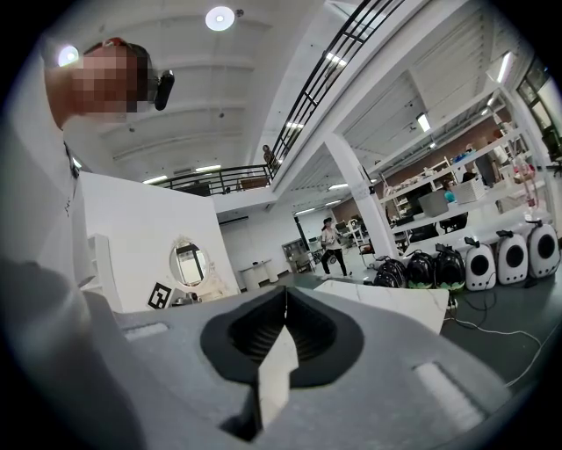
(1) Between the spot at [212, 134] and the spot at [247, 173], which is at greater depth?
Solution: The spot at [212, 134].
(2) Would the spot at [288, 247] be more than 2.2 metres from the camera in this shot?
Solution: Yes.
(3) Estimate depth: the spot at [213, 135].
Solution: 5.16 metres.
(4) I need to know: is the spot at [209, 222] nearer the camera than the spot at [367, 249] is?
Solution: Yes.
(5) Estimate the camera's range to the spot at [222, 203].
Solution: 3.35 metres.
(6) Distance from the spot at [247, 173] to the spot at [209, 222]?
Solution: 2.90 metres.
